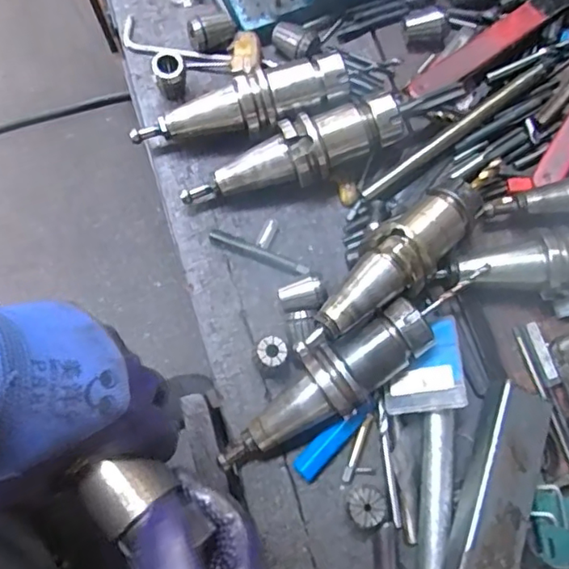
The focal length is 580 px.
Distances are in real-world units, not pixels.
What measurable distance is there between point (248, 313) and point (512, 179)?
269 millimetres

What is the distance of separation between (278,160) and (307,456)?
0.816ft

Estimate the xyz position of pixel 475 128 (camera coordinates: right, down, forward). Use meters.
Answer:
(0.176, -0.144, 0.532)

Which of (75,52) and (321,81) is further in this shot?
(75,52)

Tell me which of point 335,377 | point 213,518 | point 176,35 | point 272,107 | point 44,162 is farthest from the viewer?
point 44,162

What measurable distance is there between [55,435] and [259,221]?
292 millimetres

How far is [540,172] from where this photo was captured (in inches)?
20.75

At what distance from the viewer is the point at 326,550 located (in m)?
0.466

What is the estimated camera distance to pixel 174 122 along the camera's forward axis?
50.8 centimetres

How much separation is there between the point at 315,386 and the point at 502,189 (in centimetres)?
25.4

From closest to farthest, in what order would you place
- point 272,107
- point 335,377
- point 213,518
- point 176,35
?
point 213,518 → point 335,377 → point 272,107 → point 176,35

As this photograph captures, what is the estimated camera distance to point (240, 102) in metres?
0.500

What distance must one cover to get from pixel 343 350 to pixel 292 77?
0.241m

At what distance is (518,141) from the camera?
0.536 meters

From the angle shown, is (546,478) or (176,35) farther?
(176,35)

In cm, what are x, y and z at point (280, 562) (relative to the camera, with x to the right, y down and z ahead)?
(-0.4, 22.2, 46.2)

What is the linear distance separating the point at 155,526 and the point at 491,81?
47.8 cm

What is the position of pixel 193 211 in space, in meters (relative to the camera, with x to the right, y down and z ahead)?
(-0.082, -0.066, 0.523)

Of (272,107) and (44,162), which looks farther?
(44,162)

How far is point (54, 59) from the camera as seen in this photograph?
54.97 inches

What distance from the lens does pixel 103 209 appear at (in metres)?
1.357

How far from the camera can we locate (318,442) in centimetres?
47.3

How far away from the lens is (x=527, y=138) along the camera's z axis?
53.8 centimetres
